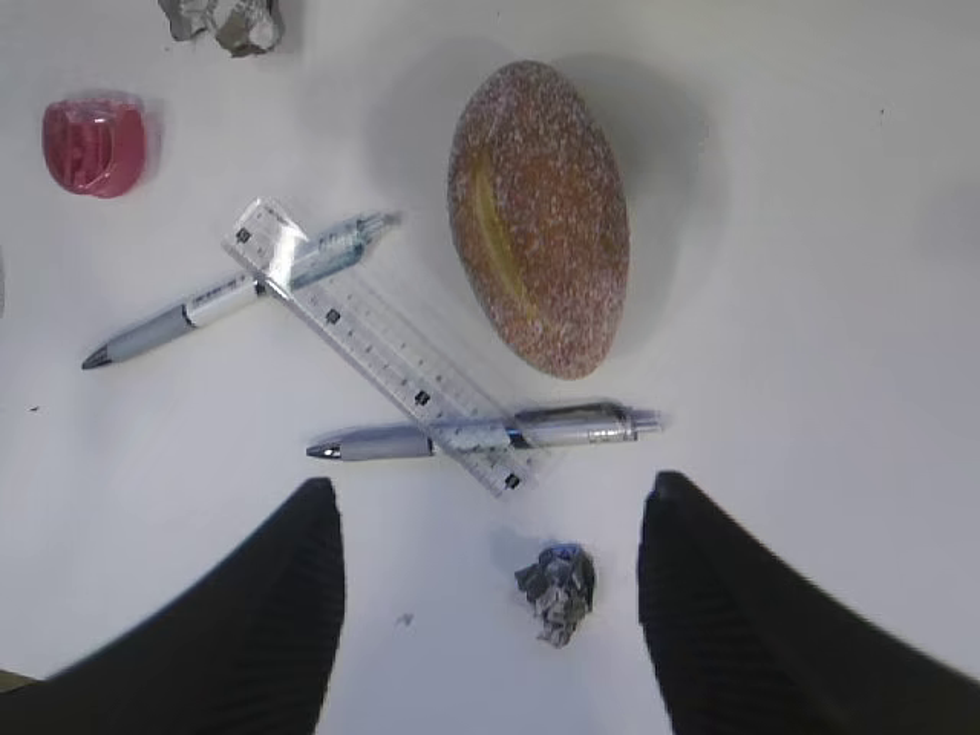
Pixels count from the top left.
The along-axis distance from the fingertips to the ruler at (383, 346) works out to 182 mm.
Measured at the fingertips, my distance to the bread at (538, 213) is 144 mm.
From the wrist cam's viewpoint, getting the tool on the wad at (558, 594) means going down.
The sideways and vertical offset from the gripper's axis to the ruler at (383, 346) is 39 mm left and 58 mm down.
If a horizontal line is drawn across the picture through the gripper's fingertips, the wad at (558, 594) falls below it.
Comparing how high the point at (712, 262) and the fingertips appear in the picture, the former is higher.
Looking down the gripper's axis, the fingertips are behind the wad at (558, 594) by 125 mm.
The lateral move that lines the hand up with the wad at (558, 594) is 30 mm right.
